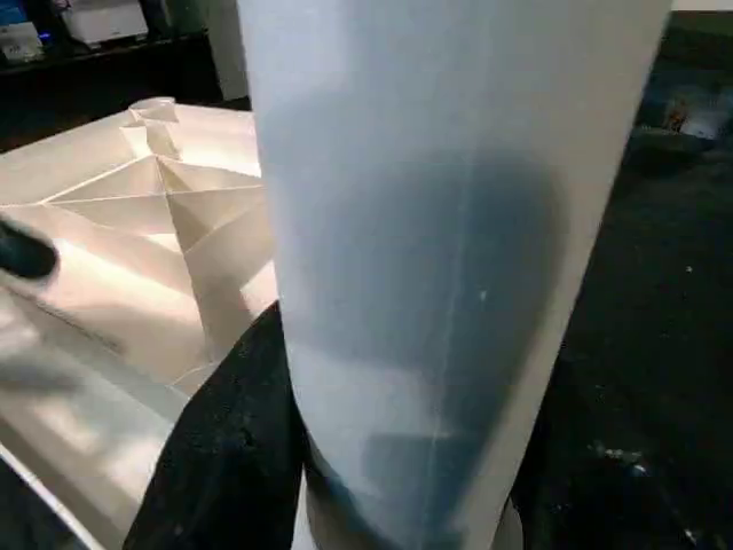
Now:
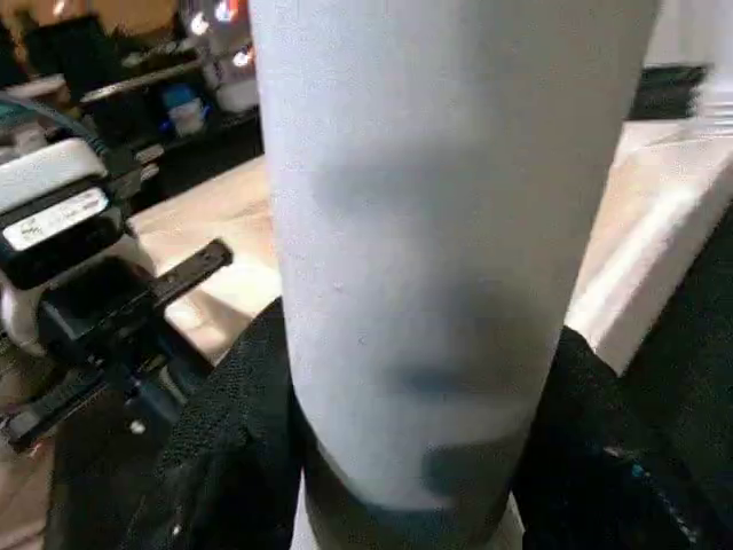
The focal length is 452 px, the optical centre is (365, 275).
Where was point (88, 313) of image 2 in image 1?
out of view
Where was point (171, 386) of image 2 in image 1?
out of view
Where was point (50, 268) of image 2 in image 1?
out of view
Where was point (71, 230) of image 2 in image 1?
out of view
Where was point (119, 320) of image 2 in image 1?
out of view
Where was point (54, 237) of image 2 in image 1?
out of view
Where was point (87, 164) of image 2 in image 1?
out of view
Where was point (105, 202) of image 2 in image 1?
out of view
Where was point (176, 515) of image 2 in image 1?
on the gripper
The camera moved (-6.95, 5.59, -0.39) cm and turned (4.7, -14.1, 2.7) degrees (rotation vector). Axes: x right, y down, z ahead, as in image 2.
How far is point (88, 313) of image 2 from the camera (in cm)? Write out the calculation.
Same point in image 1: out of view, so can't triangulate
Depth ~ 20.4 cm
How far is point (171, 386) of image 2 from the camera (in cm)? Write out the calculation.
Same point in image 1: out of view, so can't triangulate
Depth ~ 20.4 cm
